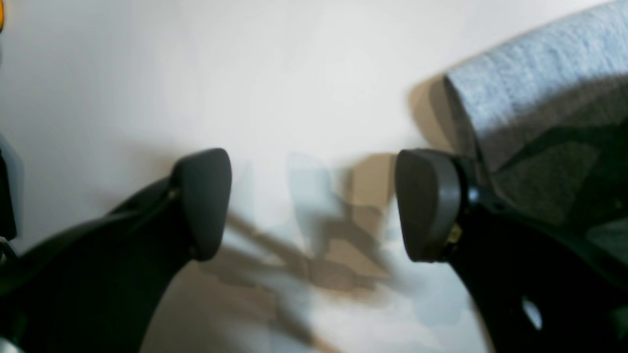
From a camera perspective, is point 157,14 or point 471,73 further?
point 157,14

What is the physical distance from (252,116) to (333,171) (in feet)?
0.184

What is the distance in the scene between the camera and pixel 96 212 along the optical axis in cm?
24.7

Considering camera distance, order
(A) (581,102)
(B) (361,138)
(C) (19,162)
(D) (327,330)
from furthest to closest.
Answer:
(C) (19,162), (D) (327,330), (B) (361,138), (A) (581,102)

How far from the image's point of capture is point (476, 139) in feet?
0.357

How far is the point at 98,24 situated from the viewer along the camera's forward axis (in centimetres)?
17.2

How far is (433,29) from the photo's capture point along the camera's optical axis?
0.351 ft

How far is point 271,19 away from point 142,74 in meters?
0.101

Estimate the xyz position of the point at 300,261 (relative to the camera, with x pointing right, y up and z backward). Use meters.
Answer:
(-0.012, -0.053, -0.173)

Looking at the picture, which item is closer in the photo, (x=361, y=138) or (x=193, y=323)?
(x=361, y=138)

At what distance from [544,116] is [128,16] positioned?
224 millimetres

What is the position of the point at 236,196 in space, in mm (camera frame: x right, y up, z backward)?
(-55, -11, -175)

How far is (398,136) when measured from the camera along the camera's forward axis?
125 millimetres

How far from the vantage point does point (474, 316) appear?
140 millimetres

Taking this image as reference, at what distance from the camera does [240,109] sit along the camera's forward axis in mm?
152

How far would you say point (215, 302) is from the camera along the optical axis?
0.725 feet

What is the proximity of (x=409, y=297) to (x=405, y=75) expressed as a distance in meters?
0.119

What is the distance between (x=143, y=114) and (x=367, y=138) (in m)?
0.155

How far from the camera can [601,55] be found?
88 mm

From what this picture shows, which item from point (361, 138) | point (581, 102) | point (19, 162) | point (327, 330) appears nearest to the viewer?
point (581, 102)

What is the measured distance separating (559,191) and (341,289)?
12.1cm

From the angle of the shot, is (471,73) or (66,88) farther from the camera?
(66,88)

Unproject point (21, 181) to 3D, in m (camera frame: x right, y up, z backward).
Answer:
(-0.322, -0.002, -0.282)
